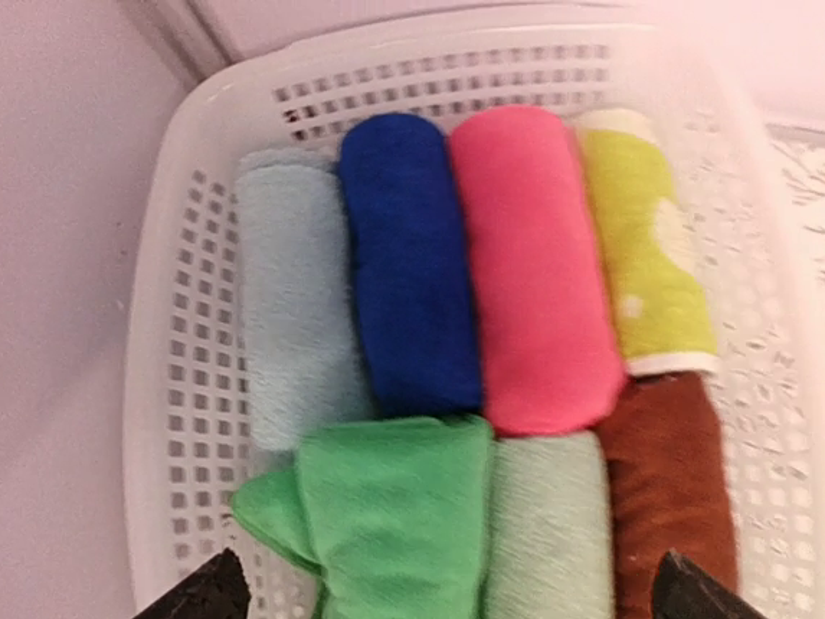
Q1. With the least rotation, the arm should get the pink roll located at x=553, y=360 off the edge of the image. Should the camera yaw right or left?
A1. left

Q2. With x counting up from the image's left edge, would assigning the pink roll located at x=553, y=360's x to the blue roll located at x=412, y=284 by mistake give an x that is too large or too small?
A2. too large

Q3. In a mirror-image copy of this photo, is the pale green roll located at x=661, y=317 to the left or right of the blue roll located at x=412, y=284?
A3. left

